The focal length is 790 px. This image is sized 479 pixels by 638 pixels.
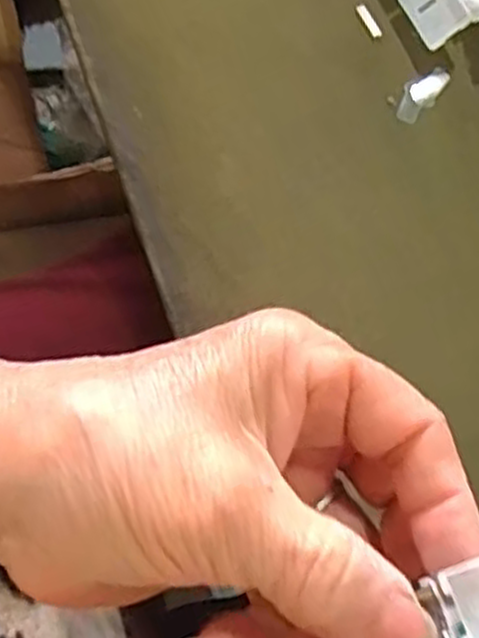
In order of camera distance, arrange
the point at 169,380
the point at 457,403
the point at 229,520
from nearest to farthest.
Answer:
the point at 229,520 → the point at 169,380 → the point at 457,403

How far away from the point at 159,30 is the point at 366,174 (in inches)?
3.83

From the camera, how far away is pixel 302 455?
8.12 inches

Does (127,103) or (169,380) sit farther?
(127,103)

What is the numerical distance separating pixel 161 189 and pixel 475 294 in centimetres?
12.2

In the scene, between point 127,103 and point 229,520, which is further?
point 127,103

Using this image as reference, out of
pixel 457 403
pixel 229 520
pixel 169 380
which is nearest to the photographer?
pixel 229 520

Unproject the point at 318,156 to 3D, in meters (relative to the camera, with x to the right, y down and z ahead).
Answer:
(0.030, -0.061, 0.292)

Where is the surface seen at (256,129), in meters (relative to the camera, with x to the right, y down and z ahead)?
(0.006, -0.071, 0.291)

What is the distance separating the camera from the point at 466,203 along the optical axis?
0.288 metres

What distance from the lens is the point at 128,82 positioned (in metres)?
0.296

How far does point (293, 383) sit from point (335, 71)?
0.517 ft

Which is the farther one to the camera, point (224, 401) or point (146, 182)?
point (146, 182)

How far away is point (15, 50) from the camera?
870 millimetres

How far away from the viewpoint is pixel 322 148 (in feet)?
0.959

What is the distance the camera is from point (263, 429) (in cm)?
18.4

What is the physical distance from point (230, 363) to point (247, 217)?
112 mm

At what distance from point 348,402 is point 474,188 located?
13.5cm

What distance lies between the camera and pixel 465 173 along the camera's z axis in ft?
0.948

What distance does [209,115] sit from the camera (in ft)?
0.958

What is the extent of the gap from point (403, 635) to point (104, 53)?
230 millimetres

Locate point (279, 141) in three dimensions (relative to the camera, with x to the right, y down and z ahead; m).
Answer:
(0.015, -0.067, 0.291)

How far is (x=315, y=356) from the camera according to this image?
7.43 inches
